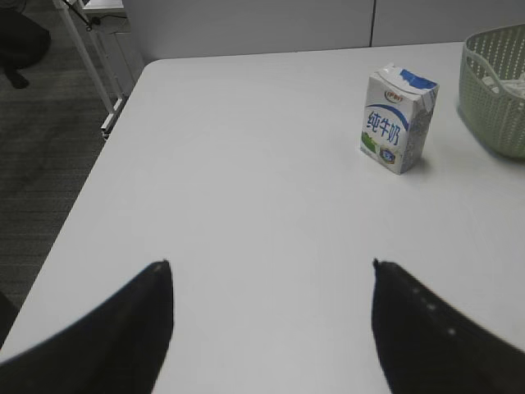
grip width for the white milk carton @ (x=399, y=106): 0.068m
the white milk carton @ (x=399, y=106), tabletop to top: 0.106m
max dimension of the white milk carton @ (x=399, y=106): 0.106m
